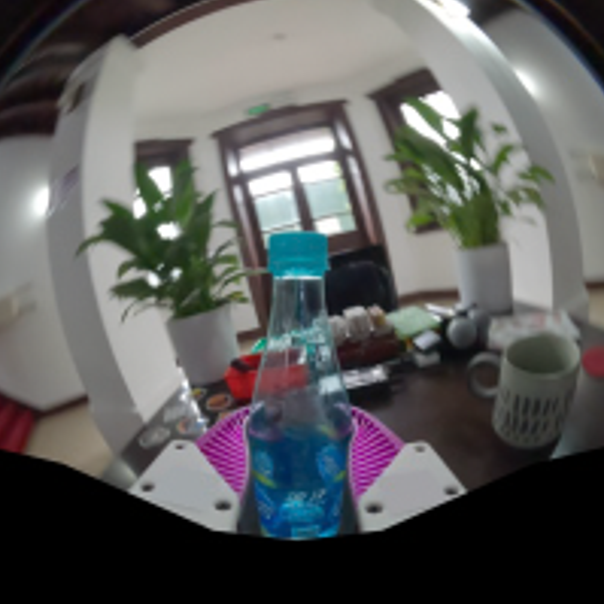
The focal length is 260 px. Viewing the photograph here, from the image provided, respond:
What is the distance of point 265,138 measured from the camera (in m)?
3.300

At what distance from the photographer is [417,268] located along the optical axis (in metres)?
3.323

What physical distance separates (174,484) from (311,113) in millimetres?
3916

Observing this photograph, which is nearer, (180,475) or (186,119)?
(180,475)

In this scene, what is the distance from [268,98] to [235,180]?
4.412 feet

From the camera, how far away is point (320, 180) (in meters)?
3.422

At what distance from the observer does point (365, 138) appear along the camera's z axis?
9.775 ft

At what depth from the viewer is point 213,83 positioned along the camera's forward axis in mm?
2248

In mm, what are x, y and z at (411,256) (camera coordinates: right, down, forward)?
(1457, -604, 3295)

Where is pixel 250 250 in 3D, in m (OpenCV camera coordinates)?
(-0.723, -0.724, 3.628)

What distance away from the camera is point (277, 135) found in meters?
3.283

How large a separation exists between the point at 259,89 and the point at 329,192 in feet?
6.027

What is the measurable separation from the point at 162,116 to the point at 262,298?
3.066 m

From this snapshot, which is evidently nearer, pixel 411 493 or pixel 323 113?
pixel 411 493

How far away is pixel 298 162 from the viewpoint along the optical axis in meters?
3.369

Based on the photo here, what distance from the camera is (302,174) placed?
11.198 ft

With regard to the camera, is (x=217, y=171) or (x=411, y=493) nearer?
(x=411, y=493)
